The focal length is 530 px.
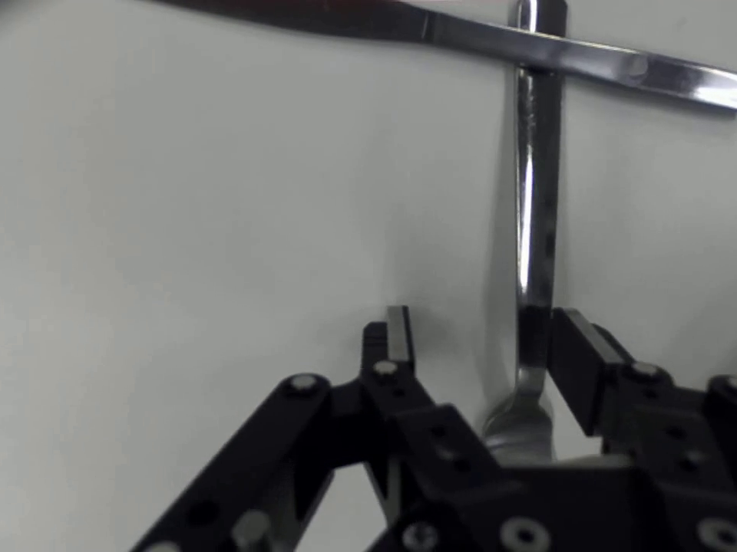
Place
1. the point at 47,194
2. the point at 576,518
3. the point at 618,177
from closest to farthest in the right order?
1. the point at 576,518
2. the point at 47,194
3. the point at 618,177

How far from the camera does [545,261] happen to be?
16.8cm

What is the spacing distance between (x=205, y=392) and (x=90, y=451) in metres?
0.038

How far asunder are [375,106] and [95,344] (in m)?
0.109

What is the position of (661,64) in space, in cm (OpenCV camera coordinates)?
(9.0, -6.6, 16.1)

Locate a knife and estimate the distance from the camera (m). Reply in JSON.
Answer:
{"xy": [600, 60], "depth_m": 0.158}

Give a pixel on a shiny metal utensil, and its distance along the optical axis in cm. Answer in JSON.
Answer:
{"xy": [538, 191], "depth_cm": 16.5}

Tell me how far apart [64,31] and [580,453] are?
20.9 cm

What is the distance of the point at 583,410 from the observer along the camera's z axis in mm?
139

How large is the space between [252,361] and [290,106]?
7.8 cm

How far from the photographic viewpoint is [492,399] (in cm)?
17.6

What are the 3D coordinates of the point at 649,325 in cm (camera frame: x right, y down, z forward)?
(9.7, 1.7, 18.0)

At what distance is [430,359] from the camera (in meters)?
0.171

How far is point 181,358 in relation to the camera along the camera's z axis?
6.34 inches

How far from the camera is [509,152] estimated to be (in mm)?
164

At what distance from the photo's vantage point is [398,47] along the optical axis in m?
0.155

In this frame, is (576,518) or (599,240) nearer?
(576,518)

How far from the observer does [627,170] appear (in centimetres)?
17.0

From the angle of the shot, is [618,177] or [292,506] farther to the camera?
[618,177]
